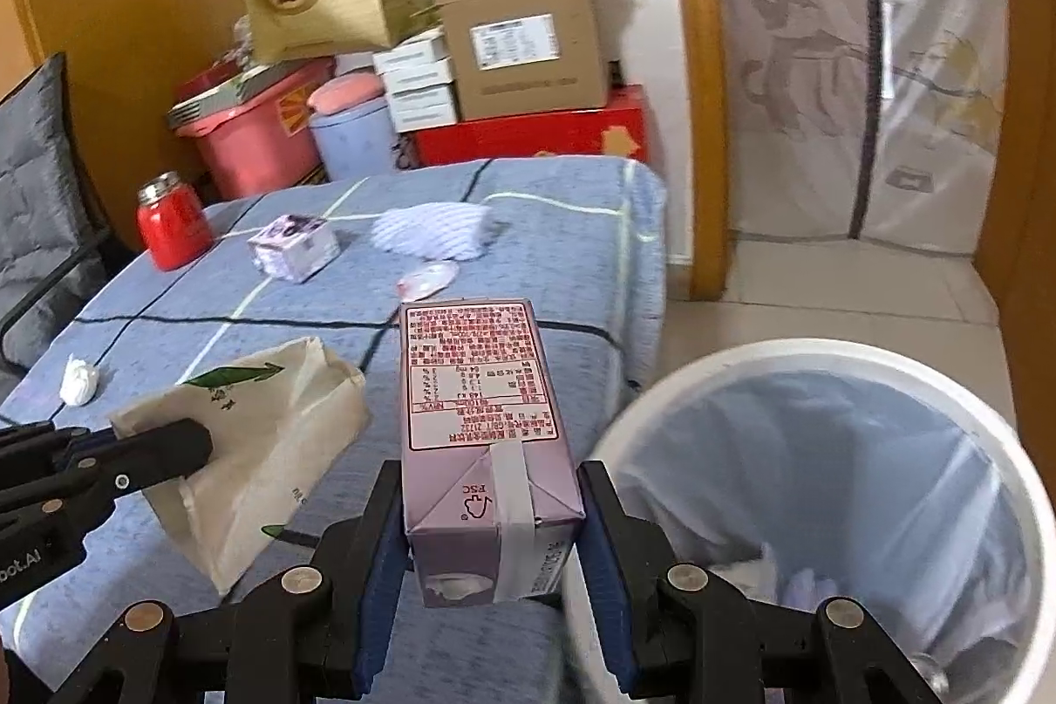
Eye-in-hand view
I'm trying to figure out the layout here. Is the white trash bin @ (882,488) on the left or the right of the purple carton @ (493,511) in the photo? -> right
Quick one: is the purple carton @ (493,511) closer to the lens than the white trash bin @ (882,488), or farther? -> closer
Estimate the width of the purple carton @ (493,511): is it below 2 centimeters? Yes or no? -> no
